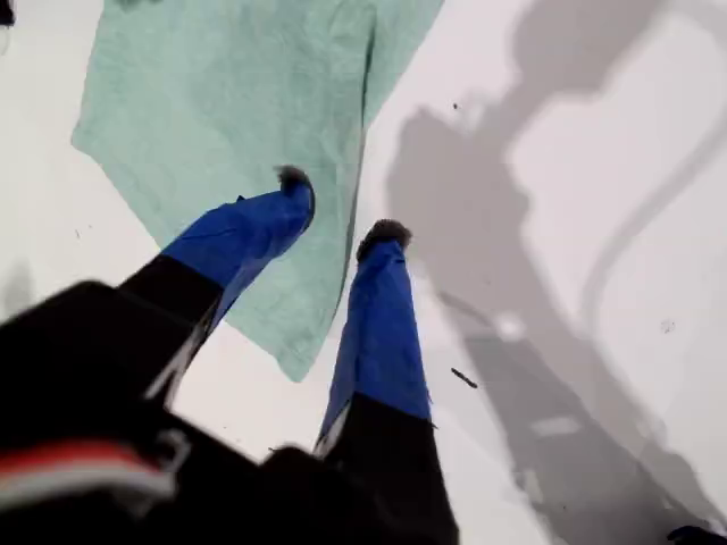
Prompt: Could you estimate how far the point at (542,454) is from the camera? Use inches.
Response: About 10.4 in.

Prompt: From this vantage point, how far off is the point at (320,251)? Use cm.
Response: It's 31.1 cm away.

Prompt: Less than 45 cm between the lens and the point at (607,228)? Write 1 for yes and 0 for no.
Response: 1

